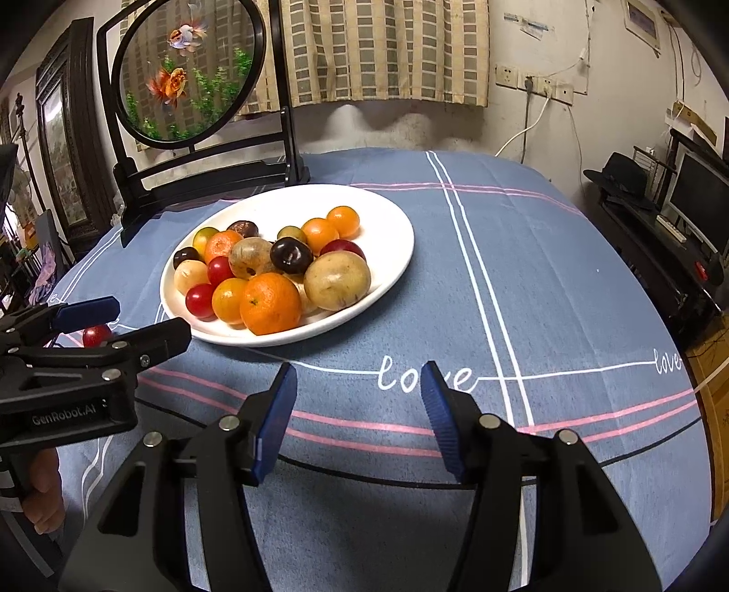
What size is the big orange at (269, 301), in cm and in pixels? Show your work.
Physical size ≈ 4.0 cm
Edge pixels: (263, 273), (276, 332)
Size in pixels = √((276 - 263)² + (332 - 273)²) = 60 px
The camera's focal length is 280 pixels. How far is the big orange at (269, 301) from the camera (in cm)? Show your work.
Distance from the camera = focal length · physical size / size in pixels = 280 · 4.0 / 60 = 18.7 cm
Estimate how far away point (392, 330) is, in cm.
20.6
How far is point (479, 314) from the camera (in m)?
0.206
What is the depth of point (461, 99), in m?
0.675
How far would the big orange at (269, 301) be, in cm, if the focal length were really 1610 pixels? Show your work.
Distance from the camera = focal length · physical size / size in pixels = 1610 · 4.0 / 60 = 107.3 cm
